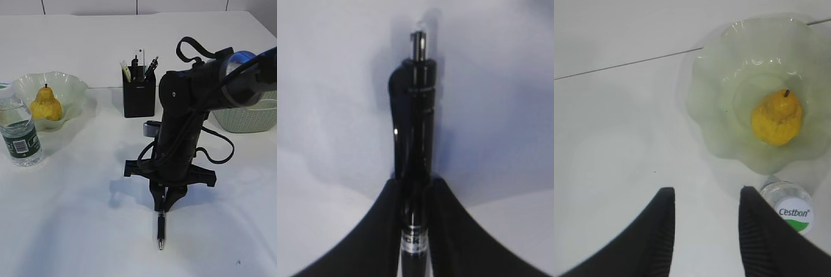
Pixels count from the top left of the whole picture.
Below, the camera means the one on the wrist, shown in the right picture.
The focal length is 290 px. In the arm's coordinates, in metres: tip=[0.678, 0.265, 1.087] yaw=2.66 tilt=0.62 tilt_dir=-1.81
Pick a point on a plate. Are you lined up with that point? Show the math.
Plate: at (712, 118)
Going straight down, the gripper lands at: (738, 202)
Error right in the image ≈ -0.033 m
Error up in the image ≈ 0.120 m
Image right, in the arm's axes = (cos(yaw), sin(yaw)) = (cos(2.66), sin(2.66)) = (-0.886, 0.463)
Image up, in the arm's axes = (-sin(yaw), cos(yaw)) = (-0.463, -0.886)
Move = error right · image right + error up · image up = -0.033 · (-0.886, 0.463) + 0.120 · (-0.463, -0.886) = (-0.026, -0.122) m
Goal = tip + move = (0.678, 0.265) + (-0.026, -0.122) = (0.652, 0.143) m
Distance to move = √((-0.026)² + (-0.122)²) = 0.125 m
Lined up (within 0.02 m)? 0.125 ≥ 0.02, so no
